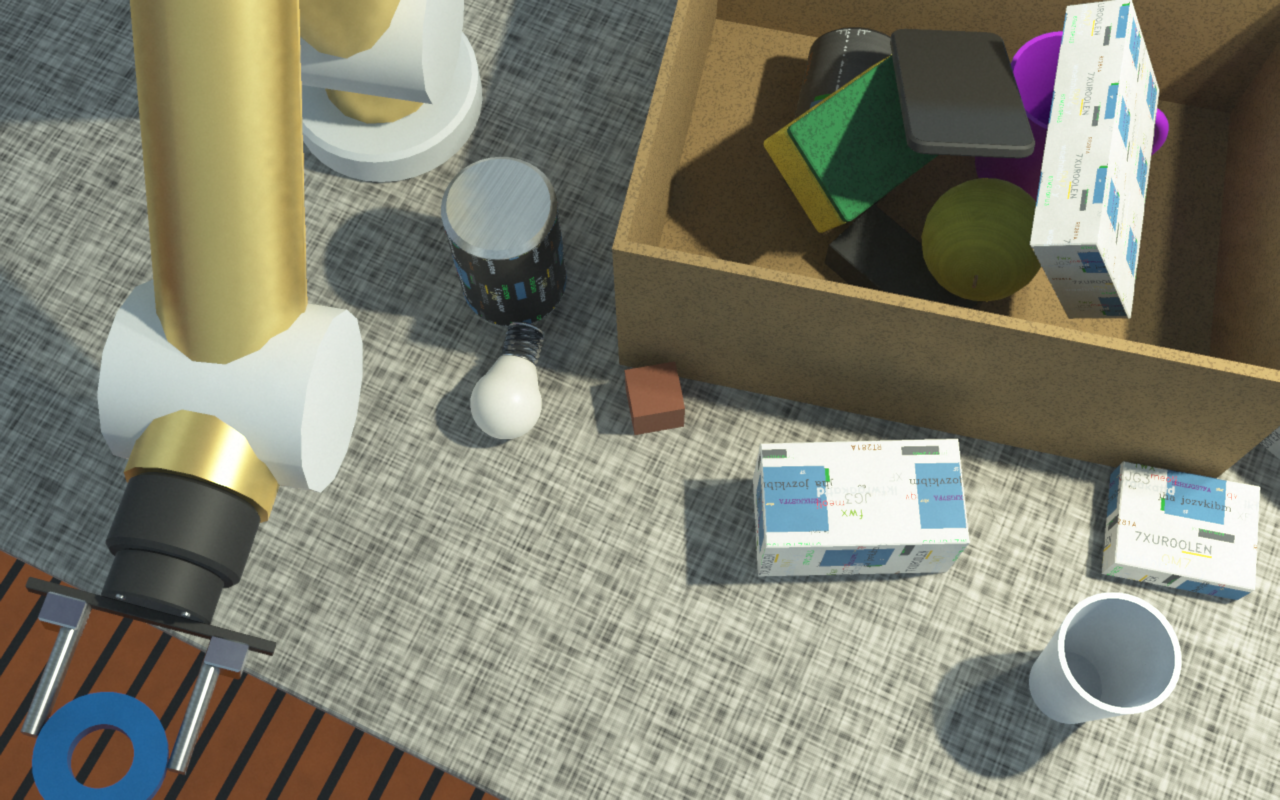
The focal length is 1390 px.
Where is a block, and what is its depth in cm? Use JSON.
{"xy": [655, 398], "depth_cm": 90.8}
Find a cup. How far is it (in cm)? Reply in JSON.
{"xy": [1106, 661], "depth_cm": 85.4}
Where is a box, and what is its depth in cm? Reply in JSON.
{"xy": [1096, 162], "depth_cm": 78.0}
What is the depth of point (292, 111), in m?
0.716
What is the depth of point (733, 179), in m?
1.004
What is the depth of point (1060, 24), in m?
0.974
